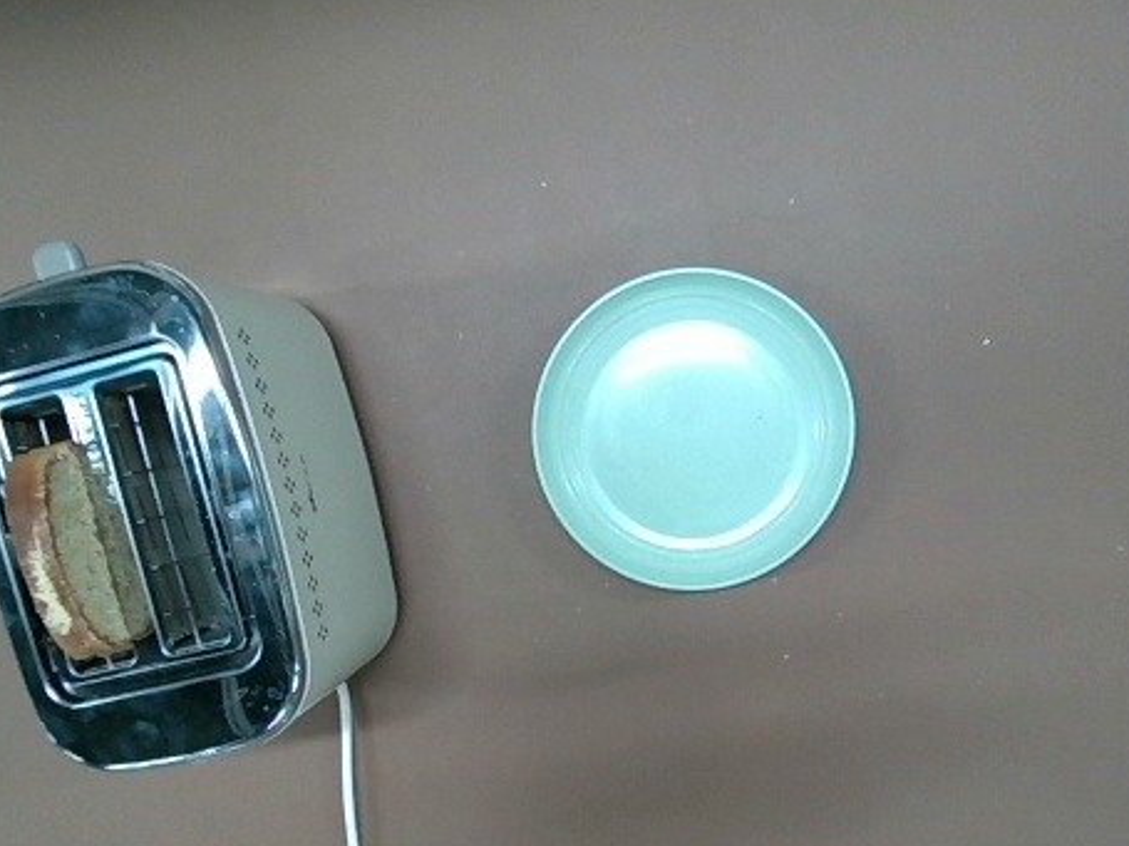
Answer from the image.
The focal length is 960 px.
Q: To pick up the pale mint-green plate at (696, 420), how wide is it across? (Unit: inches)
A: My estimate is 7.8 in.
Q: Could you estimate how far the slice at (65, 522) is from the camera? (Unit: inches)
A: 17.4 in, roughly.
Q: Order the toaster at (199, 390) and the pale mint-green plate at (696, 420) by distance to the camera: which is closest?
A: The toaster is nearer the lens.
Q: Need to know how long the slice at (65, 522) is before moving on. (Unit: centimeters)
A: I'd say 10.3 cm.
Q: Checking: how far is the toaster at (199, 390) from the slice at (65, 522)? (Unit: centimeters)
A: 8.6 cm
